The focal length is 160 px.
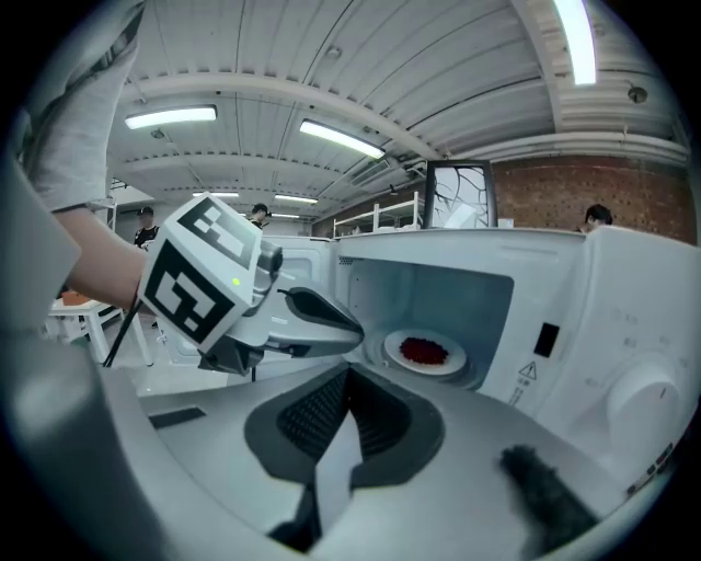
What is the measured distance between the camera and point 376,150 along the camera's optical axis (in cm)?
183.5

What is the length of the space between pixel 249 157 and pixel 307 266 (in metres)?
3.450

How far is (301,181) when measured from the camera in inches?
134.74

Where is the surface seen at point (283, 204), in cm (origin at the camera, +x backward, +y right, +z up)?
(-405.7, -184.9, 207.4)

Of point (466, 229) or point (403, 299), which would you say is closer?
point (466, 229)

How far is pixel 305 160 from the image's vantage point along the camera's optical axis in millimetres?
2664

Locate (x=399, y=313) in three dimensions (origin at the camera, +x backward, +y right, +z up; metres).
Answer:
(-0.454, 0.136, -0.094)

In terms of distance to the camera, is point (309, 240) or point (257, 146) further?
point (257, 146)

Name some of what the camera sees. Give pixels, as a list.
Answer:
- plate [424,351]

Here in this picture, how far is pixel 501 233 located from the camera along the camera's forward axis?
3.49 inches

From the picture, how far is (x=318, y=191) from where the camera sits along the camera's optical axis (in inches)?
152.82

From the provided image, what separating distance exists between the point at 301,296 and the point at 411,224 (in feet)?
10.389

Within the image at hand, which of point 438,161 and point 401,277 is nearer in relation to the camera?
point 438,161

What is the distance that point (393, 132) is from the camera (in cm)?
163.4

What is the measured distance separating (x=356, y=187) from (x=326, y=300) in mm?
4011

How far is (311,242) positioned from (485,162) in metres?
0.336

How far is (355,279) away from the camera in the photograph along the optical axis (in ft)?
1.195

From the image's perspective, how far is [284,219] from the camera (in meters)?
4.303
